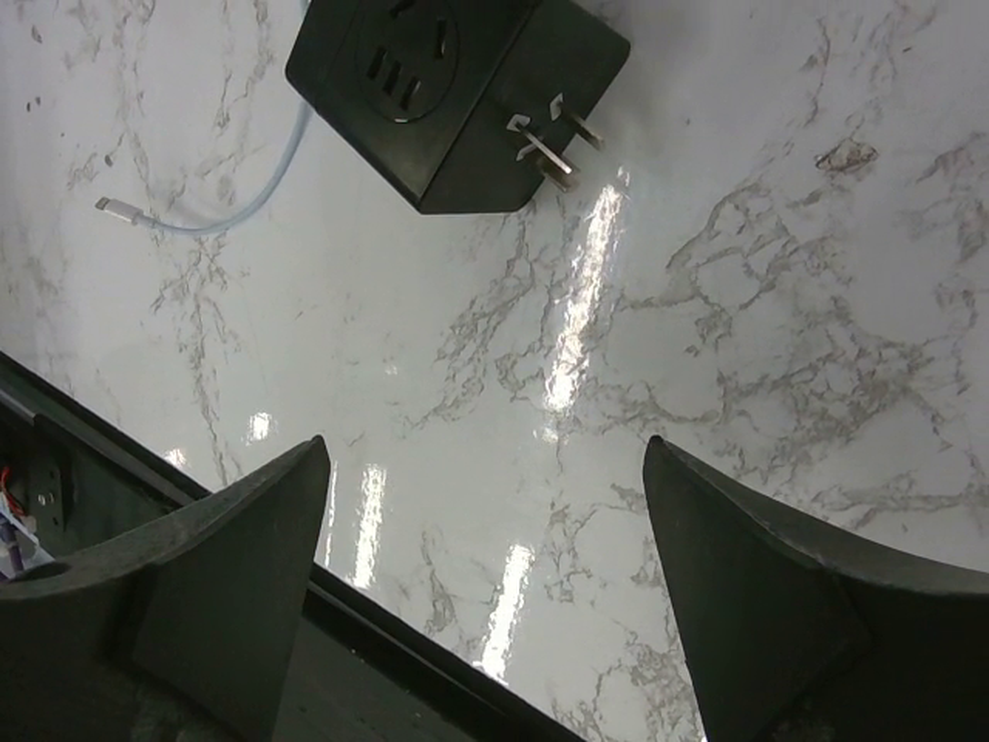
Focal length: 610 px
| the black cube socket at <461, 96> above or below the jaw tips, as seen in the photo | above |
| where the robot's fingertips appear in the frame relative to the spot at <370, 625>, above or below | above |
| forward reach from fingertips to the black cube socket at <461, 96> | 6 centimeters |
